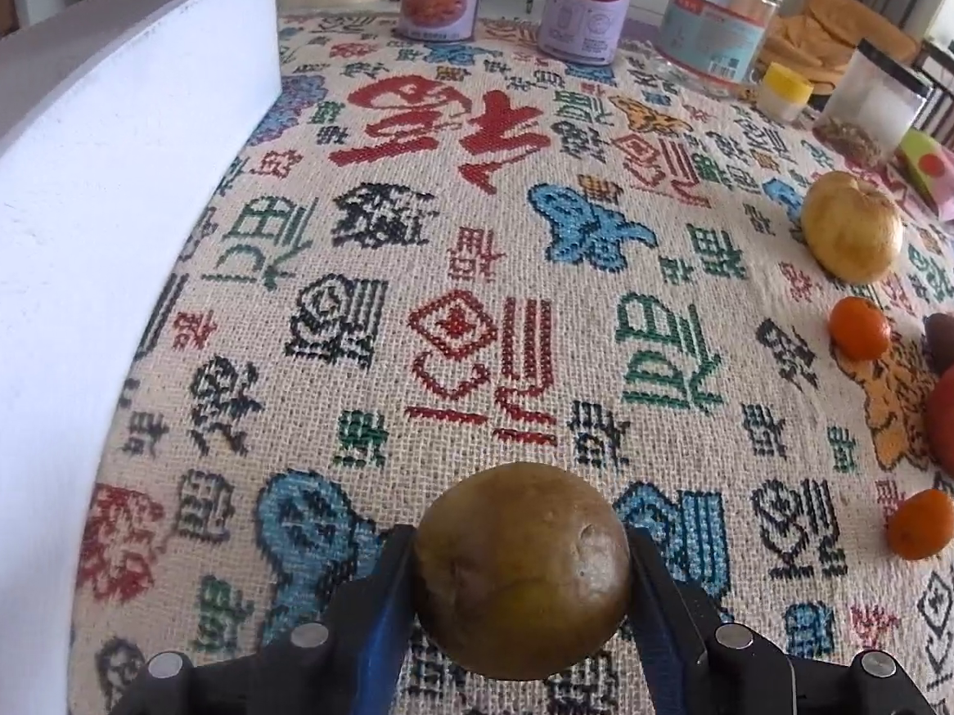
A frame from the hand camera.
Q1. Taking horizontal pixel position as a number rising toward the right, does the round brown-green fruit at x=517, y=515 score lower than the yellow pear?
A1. yes

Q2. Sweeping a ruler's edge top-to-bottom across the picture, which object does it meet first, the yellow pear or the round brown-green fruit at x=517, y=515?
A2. the yellow pear

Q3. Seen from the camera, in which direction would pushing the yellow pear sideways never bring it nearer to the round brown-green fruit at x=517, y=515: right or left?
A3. right

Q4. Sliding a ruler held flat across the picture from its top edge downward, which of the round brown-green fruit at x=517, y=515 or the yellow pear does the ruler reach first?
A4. the yellow pear

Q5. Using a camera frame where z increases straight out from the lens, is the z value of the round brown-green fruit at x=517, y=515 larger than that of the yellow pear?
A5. no

